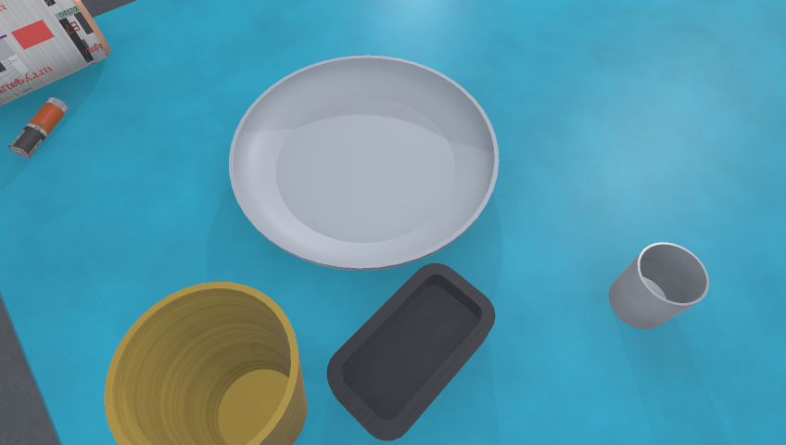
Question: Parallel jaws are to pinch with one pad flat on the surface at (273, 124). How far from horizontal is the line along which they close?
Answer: 65 deg

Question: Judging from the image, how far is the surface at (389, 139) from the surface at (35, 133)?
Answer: 26.2 cm

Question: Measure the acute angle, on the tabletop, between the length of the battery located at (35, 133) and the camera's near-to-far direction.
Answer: 13 deg

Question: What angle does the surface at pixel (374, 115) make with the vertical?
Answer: 90 deg

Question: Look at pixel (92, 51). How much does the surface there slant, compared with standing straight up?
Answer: 16 deg

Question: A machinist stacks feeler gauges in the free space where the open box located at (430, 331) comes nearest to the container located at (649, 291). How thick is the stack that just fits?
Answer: 7.9 cm

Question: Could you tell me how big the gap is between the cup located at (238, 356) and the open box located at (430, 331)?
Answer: 1.2 cm

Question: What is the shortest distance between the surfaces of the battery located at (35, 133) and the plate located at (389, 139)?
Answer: 14.8 cm

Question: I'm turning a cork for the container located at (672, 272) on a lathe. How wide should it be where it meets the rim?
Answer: 3.6 cm

